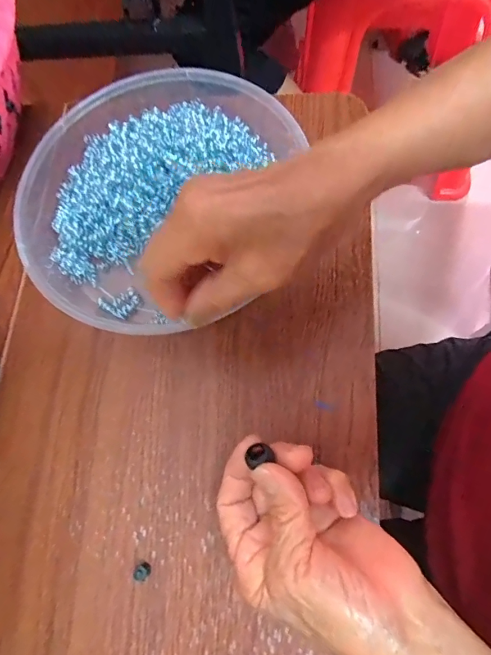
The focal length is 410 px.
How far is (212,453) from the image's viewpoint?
0.959 ft

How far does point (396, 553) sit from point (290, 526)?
2.39 inches

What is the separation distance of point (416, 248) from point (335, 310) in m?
0.788

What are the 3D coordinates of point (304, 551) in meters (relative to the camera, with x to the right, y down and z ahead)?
(0.029, 0.108, 0.199)

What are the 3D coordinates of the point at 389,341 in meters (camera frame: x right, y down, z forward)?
(0.314, 0.030, 0.899)

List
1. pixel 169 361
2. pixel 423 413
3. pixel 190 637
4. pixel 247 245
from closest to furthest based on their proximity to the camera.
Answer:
pixel 247 245, pixel 190 637, pixel 169 361, pixel 423 413

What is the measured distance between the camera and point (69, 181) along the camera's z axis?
14.08 inches

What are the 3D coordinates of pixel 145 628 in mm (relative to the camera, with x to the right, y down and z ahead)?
(-63, 189, 259)

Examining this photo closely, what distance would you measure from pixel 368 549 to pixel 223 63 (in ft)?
1.665

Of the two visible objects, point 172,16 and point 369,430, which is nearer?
point 369,430

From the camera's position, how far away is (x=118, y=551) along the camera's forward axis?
27.7cm

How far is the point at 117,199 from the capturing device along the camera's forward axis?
1.064 feet

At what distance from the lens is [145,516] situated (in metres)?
0.283

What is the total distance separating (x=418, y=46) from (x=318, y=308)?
1.061 meters

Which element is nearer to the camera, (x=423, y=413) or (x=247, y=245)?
(x=247, y=245)

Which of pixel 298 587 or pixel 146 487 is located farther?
pixel 146 487

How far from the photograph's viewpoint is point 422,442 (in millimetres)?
429

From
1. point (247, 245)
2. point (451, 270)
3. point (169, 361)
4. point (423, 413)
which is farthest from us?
point (451, 270)

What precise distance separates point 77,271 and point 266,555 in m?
0.251

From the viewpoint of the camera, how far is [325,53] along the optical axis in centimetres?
70.2

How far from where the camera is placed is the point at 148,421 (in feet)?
1.011

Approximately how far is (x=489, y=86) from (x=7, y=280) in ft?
1.237

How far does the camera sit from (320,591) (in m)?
0.189
